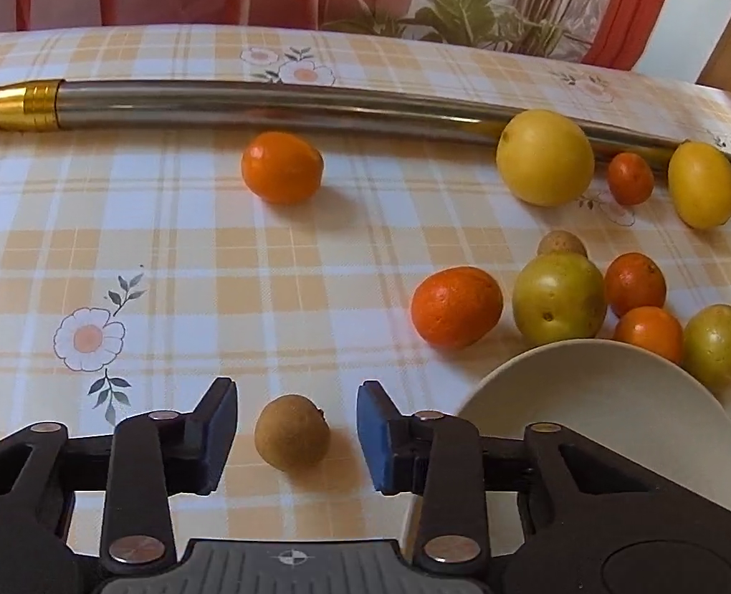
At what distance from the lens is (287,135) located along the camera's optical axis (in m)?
0.251

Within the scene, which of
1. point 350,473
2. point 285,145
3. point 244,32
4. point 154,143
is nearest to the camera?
point 350,473

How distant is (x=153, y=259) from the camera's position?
23.1cm

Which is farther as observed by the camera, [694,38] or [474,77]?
[694,38]

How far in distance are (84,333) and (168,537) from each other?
16.7 cm

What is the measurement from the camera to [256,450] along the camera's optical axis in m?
0.194

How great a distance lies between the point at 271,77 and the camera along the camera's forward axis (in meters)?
0.333

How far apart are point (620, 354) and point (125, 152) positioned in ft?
0.887

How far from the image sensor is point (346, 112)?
0.289 m

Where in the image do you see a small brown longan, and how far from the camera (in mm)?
(292, 433), 182 mm

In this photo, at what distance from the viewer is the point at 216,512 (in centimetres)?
17.7

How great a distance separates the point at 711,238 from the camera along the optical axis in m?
0.341

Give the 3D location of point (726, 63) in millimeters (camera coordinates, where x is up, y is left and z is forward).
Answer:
(298, -501, 555)

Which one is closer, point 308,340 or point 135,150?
point 308,340

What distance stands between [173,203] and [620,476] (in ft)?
0.763

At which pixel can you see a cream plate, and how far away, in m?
(613, 411), 0.227 m

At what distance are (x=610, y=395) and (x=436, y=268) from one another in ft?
0.348

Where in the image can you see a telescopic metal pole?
(276, 112)

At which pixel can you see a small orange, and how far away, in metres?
[631, 178], 0.316 metres

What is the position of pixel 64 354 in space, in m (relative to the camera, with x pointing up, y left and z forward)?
(-0.025, 0.122, 0.195)

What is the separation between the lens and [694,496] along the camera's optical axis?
70mm
